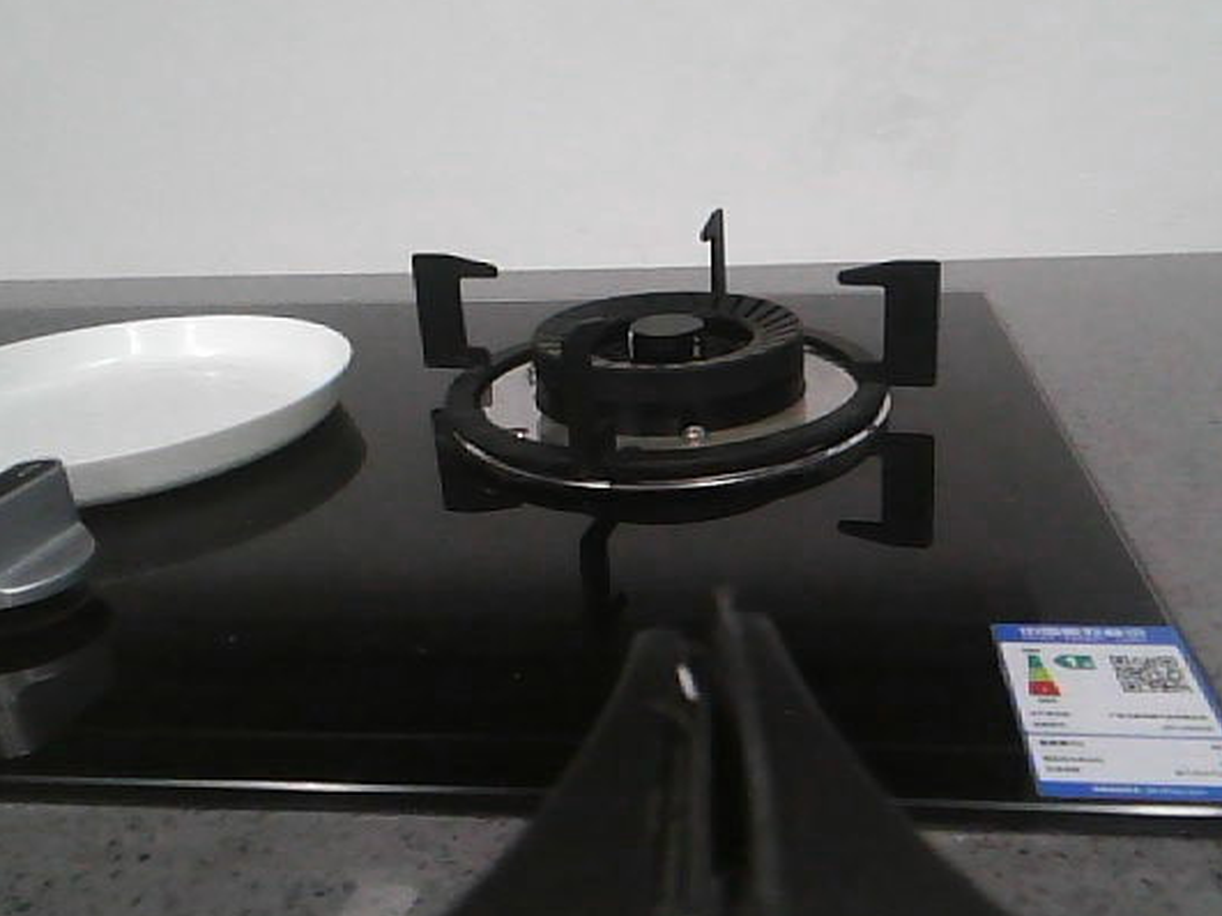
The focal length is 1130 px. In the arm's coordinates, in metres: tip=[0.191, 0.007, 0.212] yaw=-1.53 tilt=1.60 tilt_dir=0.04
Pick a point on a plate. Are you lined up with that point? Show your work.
Plate: at (148, 406)
Going straight down, the gripper lands: below the image
Error right in the image ≈ -0.238 m
Error up in the image ≈ 0.351 m
Image right, in the arm's axes = (cos(yaw), sin(yaw)) = (cos(-1.53), sin(-1.53)) = (0.041, -0.999)
Image up, in the arm's axes = (-sin(yaw), cos(yaw)) = (0.999, 0.041)
Move = error right * image right + error up * image up = -0.238 * (0.041, -0.999) + 0.351 * (0.999, 0.041) = (0.341, 0.252) m
New position = tip + move = (0.191, 0.007) + (0.341, 0.252) = (0.532, 0.259) m
Distance to move = sqrt(0.341^2 + 0.252^2) = 0.424 m
Lined up (within 0.02 m)? 0.424 >= 0.02, so no
